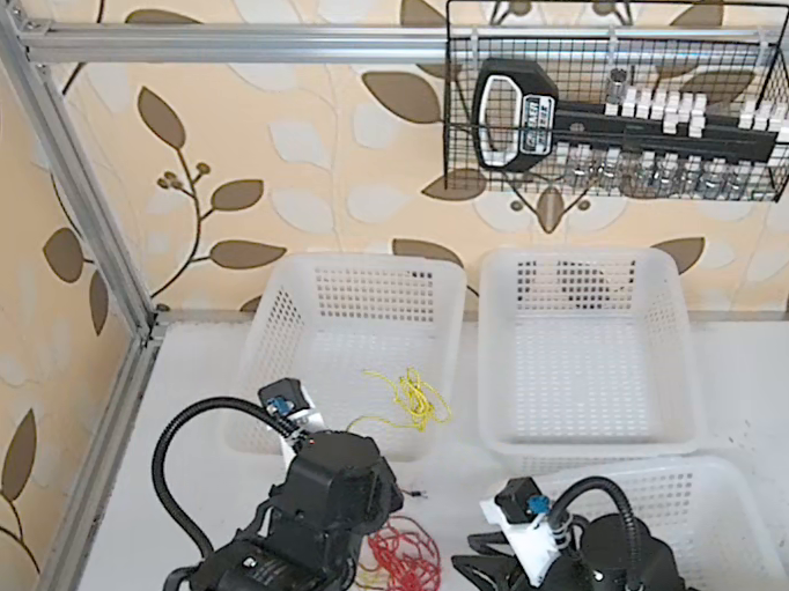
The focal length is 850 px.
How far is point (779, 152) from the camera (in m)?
0.849
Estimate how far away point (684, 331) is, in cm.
106.7
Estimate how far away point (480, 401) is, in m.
0.997
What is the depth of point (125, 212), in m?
1.132
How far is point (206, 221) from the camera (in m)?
1.144
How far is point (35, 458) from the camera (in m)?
1.006
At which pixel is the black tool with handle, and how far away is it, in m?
(521, 123), 0.856 m
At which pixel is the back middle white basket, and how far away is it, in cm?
(584, 355), 118.4 cm
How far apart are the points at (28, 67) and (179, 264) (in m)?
0.323
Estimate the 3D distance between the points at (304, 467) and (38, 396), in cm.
59.8
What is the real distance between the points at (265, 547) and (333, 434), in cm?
9.6
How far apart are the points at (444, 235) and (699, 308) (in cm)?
38.6
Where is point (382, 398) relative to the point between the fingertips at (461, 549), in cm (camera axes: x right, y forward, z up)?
-7.8, 1.8, 14.6
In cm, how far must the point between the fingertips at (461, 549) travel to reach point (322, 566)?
23.3
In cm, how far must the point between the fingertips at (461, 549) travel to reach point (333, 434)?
23.5
